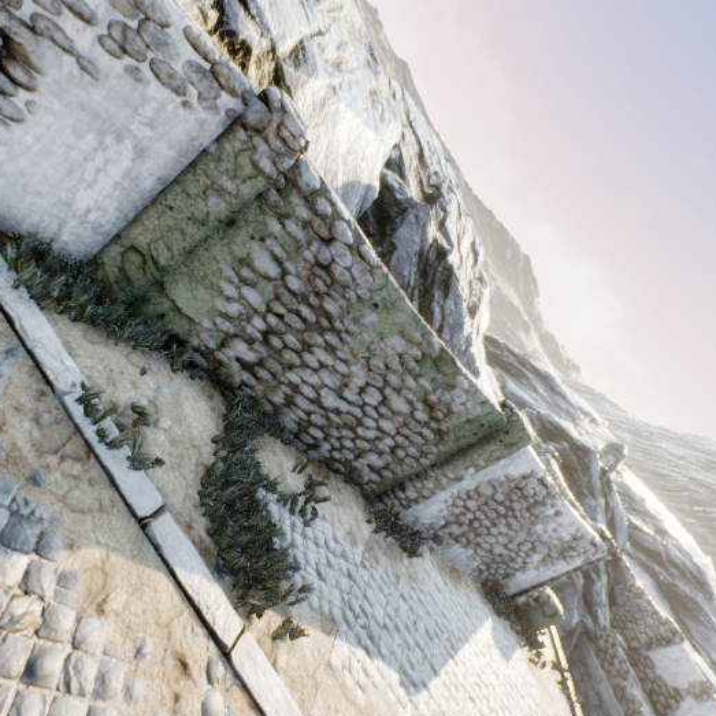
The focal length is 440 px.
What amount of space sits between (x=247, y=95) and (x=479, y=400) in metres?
5.54

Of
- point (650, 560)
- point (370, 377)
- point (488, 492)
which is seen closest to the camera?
point (370, 377)

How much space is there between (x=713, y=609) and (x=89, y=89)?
38353 mm

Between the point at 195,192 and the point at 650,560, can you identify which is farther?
the point at 650,560

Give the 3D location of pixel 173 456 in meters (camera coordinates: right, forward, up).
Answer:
(-2.10, 4.85, -1.11)

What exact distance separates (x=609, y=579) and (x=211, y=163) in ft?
78.4

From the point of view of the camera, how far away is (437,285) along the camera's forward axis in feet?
31.5

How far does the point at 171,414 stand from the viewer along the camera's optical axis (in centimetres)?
521

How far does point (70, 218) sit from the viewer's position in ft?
15.2

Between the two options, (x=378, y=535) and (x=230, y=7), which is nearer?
(x=230, y=7)

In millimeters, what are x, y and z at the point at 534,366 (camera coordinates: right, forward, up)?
(11813, 30394, -510)

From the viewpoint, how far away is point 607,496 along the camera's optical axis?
69.9 ft

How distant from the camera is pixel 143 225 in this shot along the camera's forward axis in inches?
190

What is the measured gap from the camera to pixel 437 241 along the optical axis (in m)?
9.73

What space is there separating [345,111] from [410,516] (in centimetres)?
762

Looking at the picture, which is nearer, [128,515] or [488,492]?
[128,515]

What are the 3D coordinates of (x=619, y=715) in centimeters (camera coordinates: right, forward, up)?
(931, 1660, -1279)

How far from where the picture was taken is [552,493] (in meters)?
9.47

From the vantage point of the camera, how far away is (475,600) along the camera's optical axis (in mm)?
10494

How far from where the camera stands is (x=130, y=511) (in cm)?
399

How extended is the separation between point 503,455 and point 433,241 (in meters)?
4.68

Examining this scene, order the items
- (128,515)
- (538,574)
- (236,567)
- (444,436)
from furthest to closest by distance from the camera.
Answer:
(538,574) → (444,436) → (236,567) → (128,515)

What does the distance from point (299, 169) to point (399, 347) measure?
2.88 m
